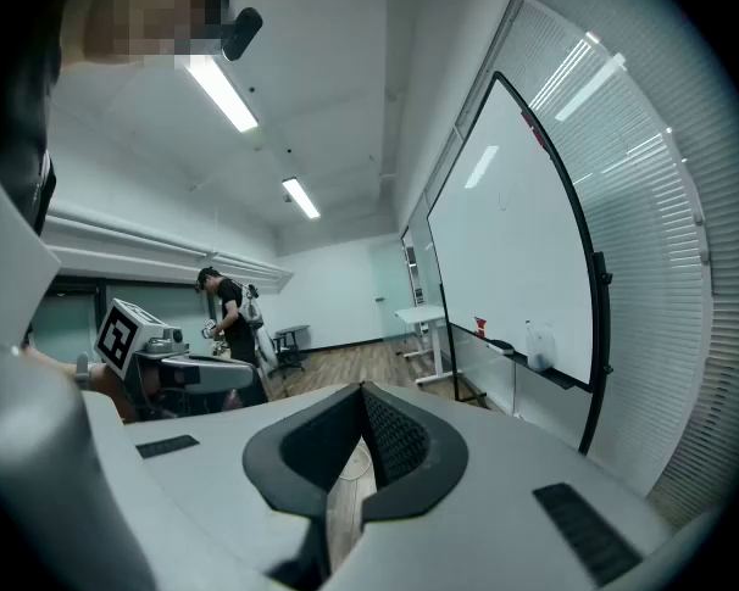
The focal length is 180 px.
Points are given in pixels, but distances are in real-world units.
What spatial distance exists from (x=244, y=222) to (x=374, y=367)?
3641 mm

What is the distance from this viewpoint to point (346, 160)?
266.9 centimetres

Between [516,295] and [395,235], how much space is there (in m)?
3.916

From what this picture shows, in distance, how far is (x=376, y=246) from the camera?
422.0cm

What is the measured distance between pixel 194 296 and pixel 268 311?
174.8 cm

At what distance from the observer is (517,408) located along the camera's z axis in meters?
1.067

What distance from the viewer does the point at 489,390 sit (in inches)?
58.76

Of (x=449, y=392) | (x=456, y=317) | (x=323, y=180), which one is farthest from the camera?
(x=323, y=180)

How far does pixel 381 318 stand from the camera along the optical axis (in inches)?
165.67

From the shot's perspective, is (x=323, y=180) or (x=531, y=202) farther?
(x=323, y=180)

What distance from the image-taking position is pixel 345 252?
4255mm

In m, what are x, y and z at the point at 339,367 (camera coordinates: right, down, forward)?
(-0.523, 1.268, 3.109)

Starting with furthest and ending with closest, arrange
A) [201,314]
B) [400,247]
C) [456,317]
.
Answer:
[400,247] > [201,314] > [456,317]

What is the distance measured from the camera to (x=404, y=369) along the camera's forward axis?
8.358 ft

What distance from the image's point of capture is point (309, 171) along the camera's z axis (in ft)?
8.878

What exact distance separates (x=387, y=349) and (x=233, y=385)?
3.633 metres

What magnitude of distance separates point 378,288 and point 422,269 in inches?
53.14

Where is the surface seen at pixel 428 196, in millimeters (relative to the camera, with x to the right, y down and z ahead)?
(765, -1271, 2151)

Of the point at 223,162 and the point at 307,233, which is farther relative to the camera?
the point at 307,233

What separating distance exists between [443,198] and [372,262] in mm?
3216

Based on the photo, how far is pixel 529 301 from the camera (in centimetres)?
50.1

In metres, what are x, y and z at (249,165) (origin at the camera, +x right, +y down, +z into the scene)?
(-1.757, -1.911, 2.072)

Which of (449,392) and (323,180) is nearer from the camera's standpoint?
(449,392)
